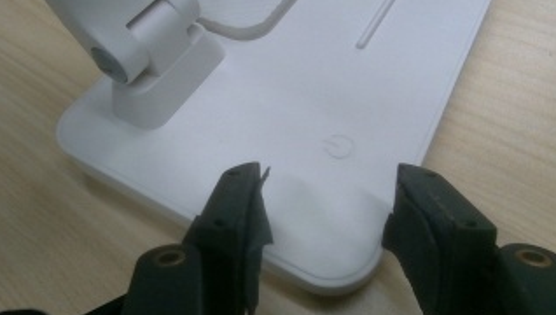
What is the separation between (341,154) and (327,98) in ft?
0.098

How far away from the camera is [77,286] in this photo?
125mm

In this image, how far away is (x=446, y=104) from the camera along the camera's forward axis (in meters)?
0.145

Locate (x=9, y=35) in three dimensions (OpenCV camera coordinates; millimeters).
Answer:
(-142, -64, 206)

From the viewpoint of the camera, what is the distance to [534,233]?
11.9cm

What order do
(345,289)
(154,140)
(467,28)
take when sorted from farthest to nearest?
(467,28), (154,140), (345,289)

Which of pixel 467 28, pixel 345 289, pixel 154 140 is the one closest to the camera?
pixel 345 289

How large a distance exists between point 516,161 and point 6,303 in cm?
18.1

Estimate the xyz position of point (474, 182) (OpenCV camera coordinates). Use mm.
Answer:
(70, 9, 132)

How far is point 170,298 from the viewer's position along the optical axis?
57 mm

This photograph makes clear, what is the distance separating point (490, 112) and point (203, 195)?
0.117 metres

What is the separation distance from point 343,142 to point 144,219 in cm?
7.6

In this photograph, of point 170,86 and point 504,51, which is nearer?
point 170,86

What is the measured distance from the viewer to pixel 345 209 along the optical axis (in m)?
0.109

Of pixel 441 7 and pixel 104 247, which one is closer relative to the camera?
pixel 104 247

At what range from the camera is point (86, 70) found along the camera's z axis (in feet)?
0.611

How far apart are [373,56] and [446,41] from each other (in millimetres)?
34

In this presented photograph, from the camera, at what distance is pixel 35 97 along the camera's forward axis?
17.8 cm

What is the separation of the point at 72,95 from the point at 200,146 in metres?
0.084

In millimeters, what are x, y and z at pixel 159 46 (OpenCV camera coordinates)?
(-41, -39, 135)

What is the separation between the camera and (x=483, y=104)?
15.2 cm

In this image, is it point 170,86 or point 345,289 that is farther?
point 170,86

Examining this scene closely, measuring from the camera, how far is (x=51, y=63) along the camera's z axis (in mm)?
191
